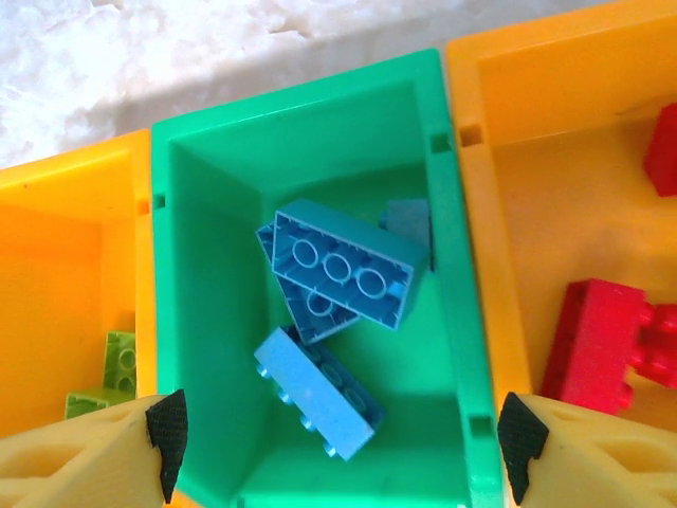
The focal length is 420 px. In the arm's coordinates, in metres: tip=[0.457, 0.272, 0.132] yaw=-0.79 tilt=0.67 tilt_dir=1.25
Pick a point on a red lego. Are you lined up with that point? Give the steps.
Red lego: at (661, 156)
Where the gripper would land if it went straight down: (420, 362)
Gap right in the image: about 0.105 m
Gap up in the image: about 0.089 m
Image right, in the arm's axes = (cos(yaw), sin(yaw)) = (cos(-0.79), sin(-0.79)) = (0.704, -0.710)
Image up, in the arm's axes = (-sin(yaw), cos(yaw)) = (0.710, 0.704)
Move = gap right * image right + gap up * image up = 0.105 * (0.704, -0.710) + 0.089 * (0.710, 0.704) = (0.137, -0.012) m
Target = tip + move = (0.457, 0.272) + (0.137, -0.012) = (0.594, 0.260) m
Length of the move = sqrt(0.137^2 + (-0.012)^2) = 0.138 m
Lined up (within 0.02 m)? 0.138 >= 0.02, so no
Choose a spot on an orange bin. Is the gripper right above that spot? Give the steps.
Orange bin: at (557, 97)
Where the gripper would land if it went straight down: (420, 362)
Gap right in the image: about 0.063 m
Gap up in the image: about 0.108 m
Image right, in the arm's axes = (cos(yaw), sin(yaw)) = (cos(-0.79), sin(-0.79)) = (0.704, -0.710)
Image up, in the arm's axes = (-sin(yaw), cos(yaw)) = (0.710, 0.704)
Move = gap right * image right + gap up * image up = 0.063 * (0.704, -0.710) + 0.108 * (0.710, 0.704) = (0.121, 0.031) m
Target = tip + move = (0.457, 0.272) + (0.121, 0.031) = (0.578, 0.303) m
Length of the move = sqrt(0.121^2 + 0.031^2) = 0.125 m
Lined up (within 0.02 m)? 0.125 >= 0.02, so no
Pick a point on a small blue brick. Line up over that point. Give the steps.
Small blue brick: at (336, 407)
Where the gripper would land if it went straight down: (420, 362)
Gap right in the image: about -0.032 m
Gap up in the image: about -0.016 m
Image right, in the arm's axes = (cos(yaw), sin(yaw)) = (cos(-0.79), sin(-0.79)) = (0.704, -0.710)
Image up, in the arm's axes = (-sin(yaw), cos(yaw)) = (0.710, 0.704)
Move = gap right * image right + gap up * image up = -0.032 * (0.704, -0.710) + (-0.016) * (0.710, 0.704) = (-0.034, 0.011) m
Target = tip + move = (0.457, 0.272) + (-0.034, 0.011) = (0.423, 0.283) m
Length of the move = sqrt((-0.034)^2 + 0.011^2) = 0.036 m
Lined up before moving (within 0.02 m)? 0.036 >= 0.02, so no
